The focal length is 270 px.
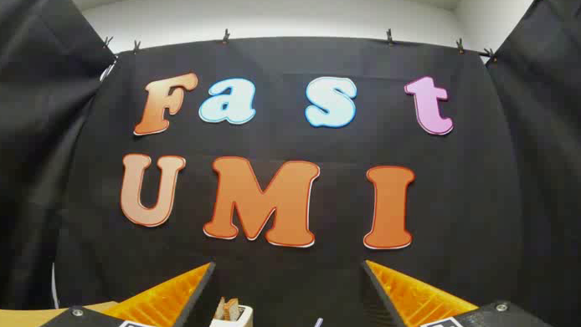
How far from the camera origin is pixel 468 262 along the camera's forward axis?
2.204 feet

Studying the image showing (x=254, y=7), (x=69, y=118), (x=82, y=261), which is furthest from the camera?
(x=254, y=7)

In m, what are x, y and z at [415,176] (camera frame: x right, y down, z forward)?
(0.388, 0.050, 0.789)

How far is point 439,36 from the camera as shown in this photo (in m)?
1.437

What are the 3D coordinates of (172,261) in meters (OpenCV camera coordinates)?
(-0.372, 0.361, 0.766)

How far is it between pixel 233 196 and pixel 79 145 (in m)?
0.831

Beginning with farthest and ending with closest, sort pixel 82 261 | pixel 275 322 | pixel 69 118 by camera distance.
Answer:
pixel 69 118
pixel 82 261
pixel 275 322

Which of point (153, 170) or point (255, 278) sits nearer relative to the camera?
point (255, 278)

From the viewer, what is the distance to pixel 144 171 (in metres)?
0.897

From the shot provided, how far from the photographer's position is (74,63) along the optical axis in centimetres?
99.1

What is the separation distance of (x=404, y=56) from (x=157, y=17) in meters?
1.803

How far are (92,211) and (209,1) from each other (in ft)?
5.996

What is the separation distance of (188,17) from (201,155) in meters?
1.420

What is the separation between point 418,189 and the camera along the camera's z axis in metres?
0.775

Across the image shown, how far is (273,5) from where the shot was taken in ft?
5.267

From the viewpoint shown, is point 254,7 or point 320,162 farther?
point 254,7

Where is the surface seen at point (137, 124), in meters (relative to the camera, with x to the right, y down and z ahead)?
(-0.625, -0.179, 0.989)

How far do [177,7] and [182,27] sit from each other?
36.9 centimetres

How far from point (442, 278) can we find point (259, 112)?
86.9cm

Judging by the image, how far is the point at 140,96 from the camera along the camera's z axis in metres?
1.048

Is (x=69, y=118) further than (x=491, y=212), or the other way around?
(x=69, y=118)

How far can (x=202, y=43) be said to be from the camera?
3.762 ft

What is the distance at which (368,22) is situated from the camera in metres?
1.498
